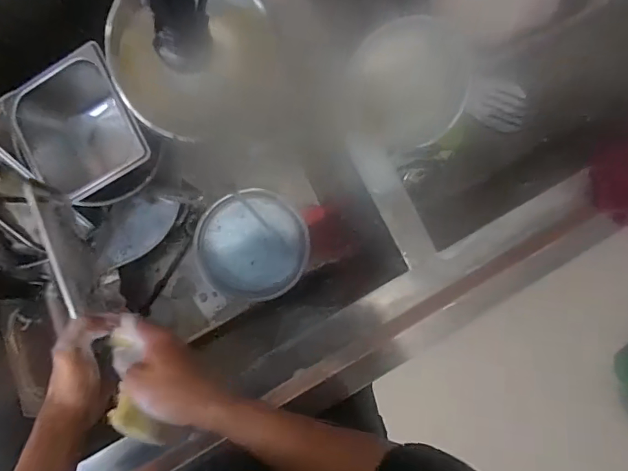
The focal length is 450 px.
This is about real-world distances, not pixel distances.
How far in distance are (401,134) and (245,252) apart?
0.320 m

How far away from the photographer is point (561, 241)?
532 millimetres

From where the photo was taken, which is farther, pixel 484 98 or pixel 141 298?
pixel 484 98

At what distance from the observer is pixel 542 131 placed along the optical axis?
0.822 m

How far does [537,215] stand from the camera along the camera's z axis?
54.7 cm

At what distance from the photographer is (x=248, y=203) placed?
0.745 m

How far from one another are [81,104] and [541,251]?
666mm

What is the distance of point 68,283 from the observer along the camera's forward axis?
416 millimetres

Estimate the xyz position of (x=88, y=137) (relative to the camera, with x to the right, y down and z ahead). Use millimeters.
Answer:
(-352, -153, 707)

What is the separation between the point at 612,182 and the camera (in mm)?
557

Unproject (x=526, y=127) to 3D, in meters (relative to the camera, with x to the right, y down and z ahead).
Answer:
(0.388, -0.198, 0.828)

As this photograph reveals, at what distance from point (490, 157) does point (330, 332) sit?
534 millimetres

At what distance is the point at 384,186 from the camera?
1.672 feet

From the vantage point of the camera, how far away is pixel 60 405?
1.285ft

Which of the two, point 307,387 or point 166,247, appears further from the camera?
point 166,247

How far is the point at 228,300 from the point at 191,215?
0.531 feet

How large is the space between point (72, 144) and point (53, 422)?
0.457 metres

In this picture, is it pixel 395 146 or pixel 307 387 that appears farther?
pixel 395 146

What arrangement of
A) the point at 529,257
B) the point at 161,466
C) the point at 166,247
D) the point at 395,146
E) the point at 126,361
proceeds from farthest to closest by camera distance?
the point at 166,247
the point at 395,146
the point at 529,257
the point at 161,466
the point at 126,361

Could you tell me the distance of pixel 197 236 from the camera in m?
0.734

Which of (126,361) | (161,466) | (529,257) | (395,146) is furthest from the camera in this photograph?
(395,146)

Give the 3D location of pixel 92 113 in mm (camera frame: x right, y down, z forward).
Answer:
(-338, -186, 692)

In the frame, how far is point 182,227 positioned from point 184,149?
15.1 centimetres
